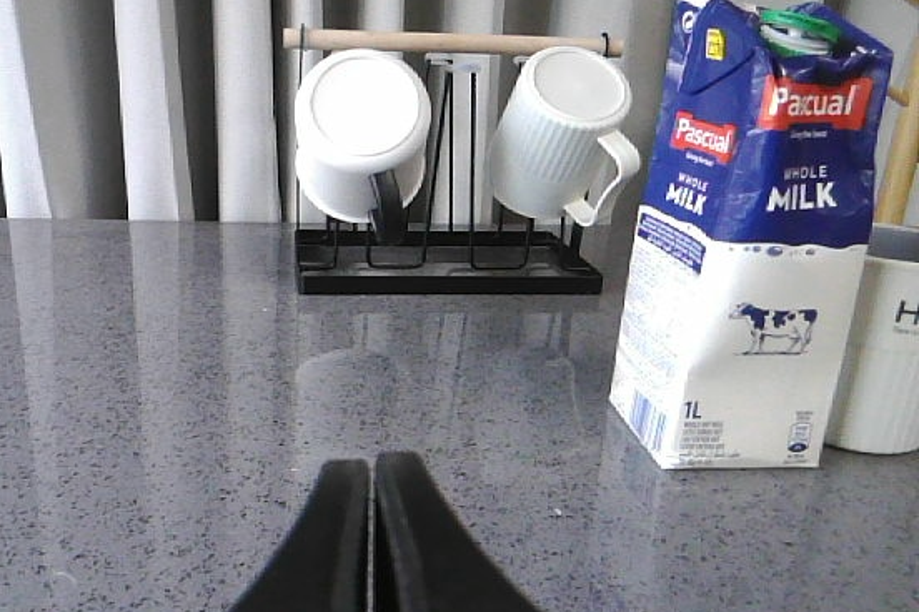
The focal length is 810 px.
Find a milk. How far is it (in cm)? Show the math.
Position in the image: (746, 258)
Edges: (715, 467), (788, 8)
Size in pixels = sqrt((788 - 715)**2 + (467 - 8)**2) = 465 px
Actual size ~ 19.4 cm
Depth = focal length * actual size / size in pixels = 810 * 19.4 / 465 = 33.8 cm
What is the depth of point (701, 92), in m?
0.338
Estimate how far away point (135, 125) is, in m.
0.726
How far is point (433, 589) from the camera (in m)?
0.078
